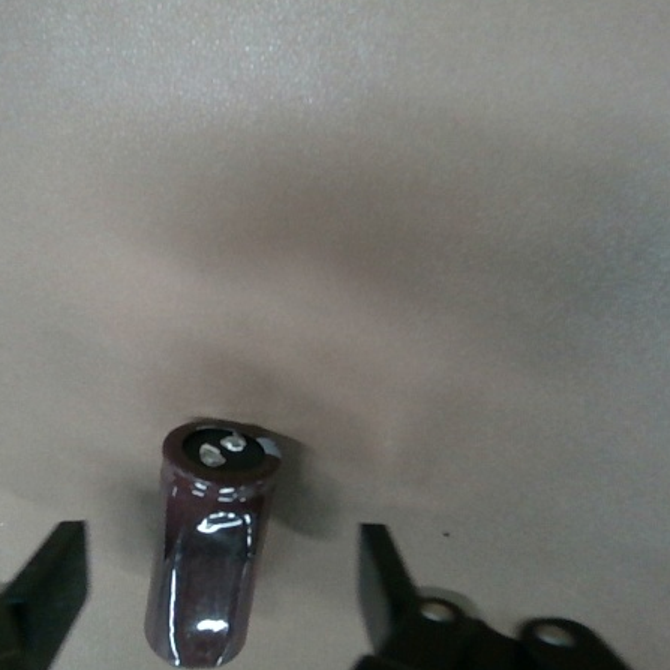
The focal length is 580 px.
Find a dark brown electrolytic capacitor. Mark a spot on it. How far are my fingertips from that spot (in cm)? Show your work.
Where the fingertips would meet: pixel (221, 564), depth ≈ 16.4 cm
Dark brown electrolytic capacitor: pixel (218, 477), depth ≈ 13.7 cm
Forward = object depth - fingertip depth = 13.7 - 16.4 = -2.7 cm
Right of the fingertips ≈ 0.1 cm
Down from the fingertips ≈ -3.1 cm
Total distance = √(forward² + right² + down²) = √((-2.7)² + 0.1² + (-3.1)²) = 4.1 cm
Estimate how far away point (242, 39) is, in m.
0.13
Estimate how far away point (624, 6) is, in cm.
11.7
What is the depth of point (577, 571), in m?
0.16
